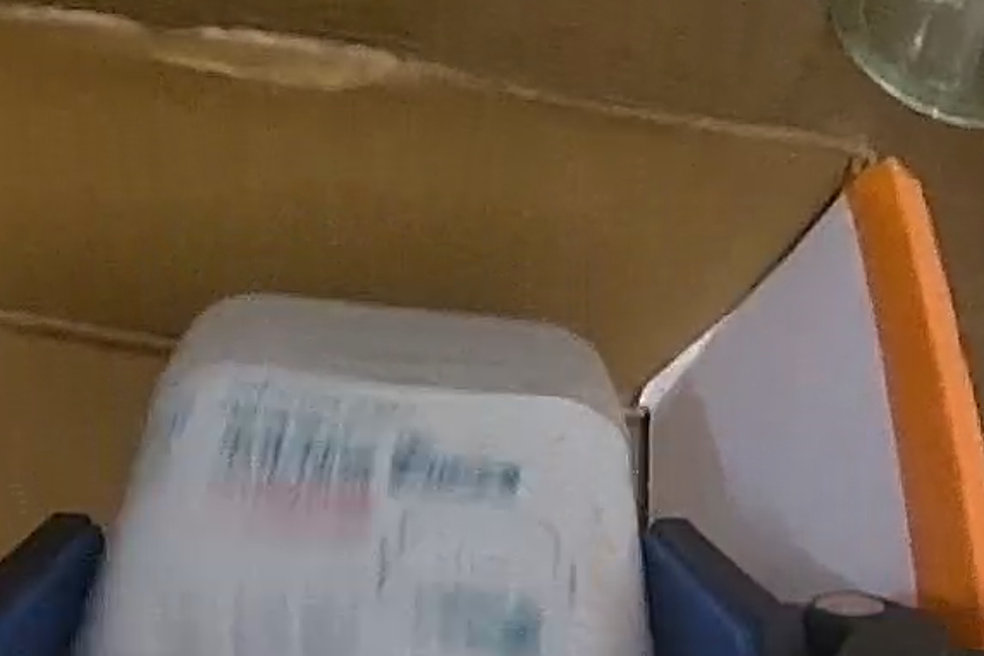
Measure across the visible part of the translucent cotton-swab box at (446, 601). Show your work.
True span ~ 5.4 cm
Endpoints: (92, 607), (642, 598)
Apparent span = sqrt((642 - 92)**2 + (607 - 598)**2) = 550 px
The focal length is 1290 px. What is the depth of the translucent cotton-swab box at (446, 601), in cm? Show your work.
Depth = focal length * true span / apparent span = 1290 * 5.4 / 550 = 12.7 cm
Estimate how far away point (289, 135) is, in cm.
18.0
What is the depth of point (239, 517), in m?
0.13
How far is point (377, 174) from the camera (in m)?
0.18
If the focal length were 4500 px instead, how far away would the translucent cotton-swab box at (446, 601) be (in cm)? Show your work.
Depth = focal length * true span / apparent span = 4500 * 5.4 / 550 = 44.2 cm
